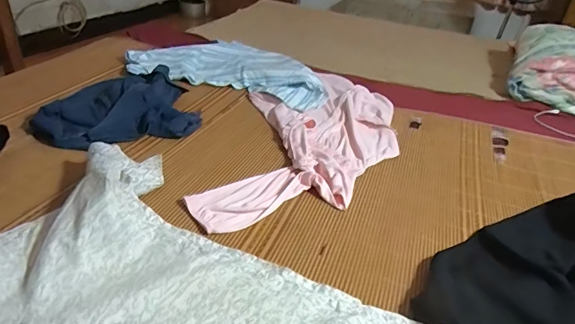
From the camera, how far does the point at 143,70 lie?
115.9 cm

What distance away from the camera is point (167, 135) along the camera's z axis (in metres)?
0.92

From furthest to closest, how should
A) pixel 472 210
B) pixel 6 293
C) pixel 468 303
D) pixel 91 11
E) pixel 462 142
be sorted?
pixel 91 11, pixel 462 142, pixel 472 210, pixel 468 303, pixel 6 293

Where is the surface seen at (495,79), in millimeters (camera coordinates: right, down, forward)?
(777, -310, 1508)

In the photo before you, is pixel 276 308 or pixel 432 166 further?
pixel 432 166

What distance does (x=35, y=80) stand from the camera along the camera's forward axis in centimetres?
105.3

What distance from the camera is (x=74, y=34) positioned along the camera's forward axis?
252.4 cm

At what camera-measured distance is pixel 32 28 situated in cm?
233.8

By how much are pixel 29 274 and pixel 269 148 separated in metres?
0.54

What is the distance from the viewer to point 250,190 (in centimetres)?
78.4

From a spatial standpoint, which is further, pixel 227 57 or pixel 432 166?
pixel 227 57

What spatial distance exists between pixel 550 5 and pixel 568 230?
1.92 meters

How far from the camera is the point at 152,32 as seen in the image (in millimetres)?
1724

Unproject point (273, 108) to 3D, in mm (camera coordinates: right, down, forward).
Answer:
(-38, -144, 1094)

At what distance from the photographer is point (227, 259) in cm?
61.1

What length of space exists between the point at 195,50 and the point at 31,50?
1.70m

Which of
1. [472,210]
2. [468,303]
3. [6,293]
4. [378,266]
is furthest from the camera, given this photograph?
[472,210]

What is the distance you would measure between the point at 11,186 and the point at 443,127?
3.319ft

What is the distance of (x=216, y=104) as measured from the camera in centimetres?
109.8

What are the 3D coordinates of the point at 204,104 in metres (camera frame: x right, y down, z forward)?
(-0.223, -0.153, 1.085)

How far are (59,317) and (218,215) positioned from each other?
28.6cm

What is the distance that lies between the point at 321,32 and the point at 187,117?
44.86 inches
